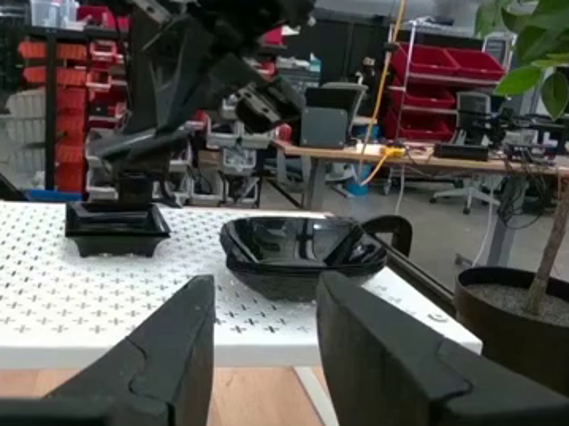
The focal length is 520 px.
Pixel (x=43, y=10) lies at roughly 2324 mm from the camera.
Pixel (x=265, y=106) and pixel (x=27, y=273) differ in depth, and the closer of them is pixel (x=27, y=273).
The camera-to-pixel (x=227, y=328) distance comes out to 234 mm.
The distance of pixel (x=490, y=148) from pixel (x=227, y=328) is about 2769 mm.
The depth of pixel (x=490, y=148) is 2766 mm.
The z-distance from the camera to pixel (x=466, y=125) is 3112 mm.
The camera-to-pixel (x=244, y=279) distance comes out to 250 mm.
